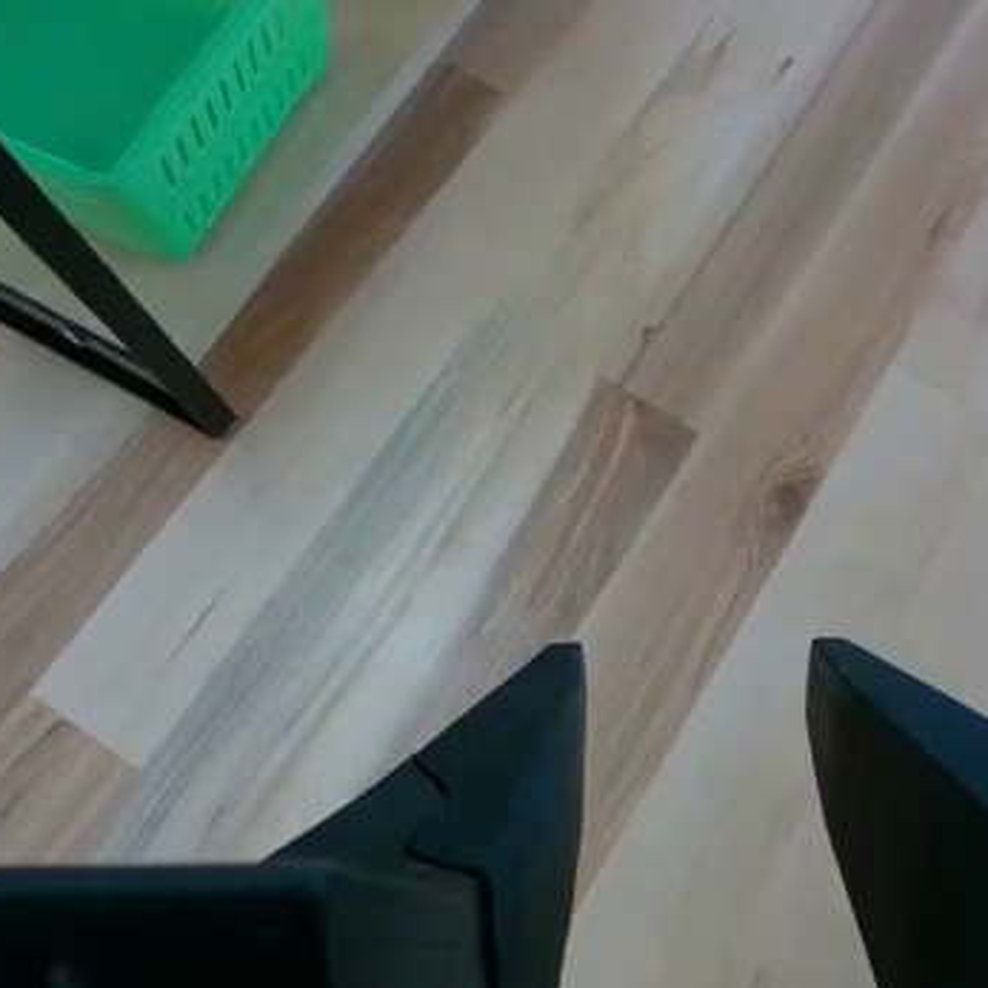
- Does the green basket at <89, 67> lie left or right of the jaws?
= left
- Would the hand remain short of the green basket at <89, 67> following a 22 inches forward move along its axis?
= nope
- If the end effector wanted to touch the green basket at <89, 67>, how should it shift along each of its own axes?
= 7.6 inches left / 3.8 inches up / 10.1 inches forward
